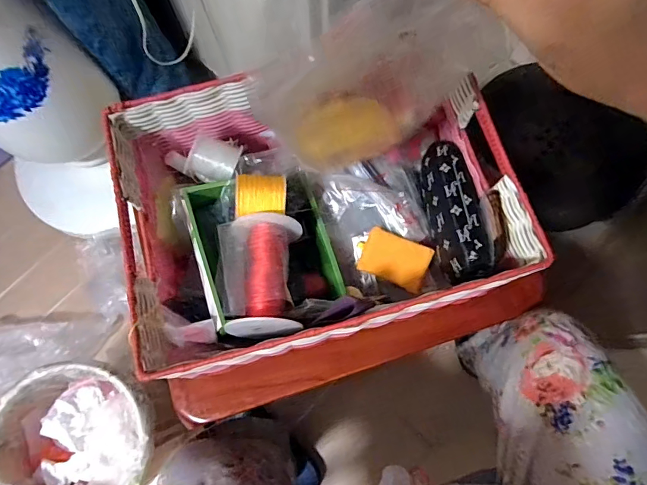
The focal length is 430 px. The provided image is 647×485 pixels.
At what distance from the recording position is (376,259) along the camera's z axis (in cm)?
44.4

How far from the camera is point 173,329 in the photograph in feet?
1.197

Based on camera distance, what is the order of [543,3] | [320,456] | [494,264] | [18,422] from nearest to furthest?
[543,3] < [494,264] < [18,422] < [320,456]

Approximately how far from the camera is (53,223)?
3.231 ft

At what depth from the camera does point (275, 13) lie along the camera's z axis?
0.808 m

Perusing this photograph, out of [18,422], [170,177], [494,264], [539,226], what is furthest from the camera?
[18,422]

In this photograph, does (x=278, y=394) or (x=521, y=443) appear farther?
(x=278, y=394)

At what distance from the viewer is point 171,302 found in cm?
42.4

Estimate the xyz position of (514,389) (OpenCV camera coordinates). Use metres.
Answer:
(0.194, 0.150, 0.438)

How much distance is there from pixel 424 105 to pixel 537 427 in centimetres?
32.9

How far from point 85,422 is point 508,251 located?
700 mm

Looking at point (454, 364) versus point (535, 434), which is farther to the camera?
point (454, 364)

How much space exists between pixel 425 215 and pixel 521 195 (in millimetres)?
116

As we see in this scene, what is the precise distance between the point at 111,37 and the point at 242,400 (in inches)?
25.67

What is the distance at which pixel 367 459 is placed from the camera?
89.1 cm

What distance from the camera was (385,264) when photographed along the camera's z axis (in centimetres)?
44.3

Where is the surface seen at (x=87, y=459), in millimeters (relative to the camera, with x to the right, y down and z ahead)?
(-385, 354, 699)

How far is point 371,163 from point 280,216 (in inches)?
5.07

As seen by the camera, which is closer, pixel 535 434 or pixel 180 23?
pixel 535 434

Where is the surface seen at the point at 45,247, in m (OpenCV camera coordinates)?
(-0.671, 0.012, 1.035)

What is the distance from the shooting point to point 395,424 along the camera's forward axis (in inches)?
34.93

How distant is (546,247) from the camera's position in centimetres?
35.2

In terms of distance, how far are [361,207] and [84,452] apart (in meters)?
0.620
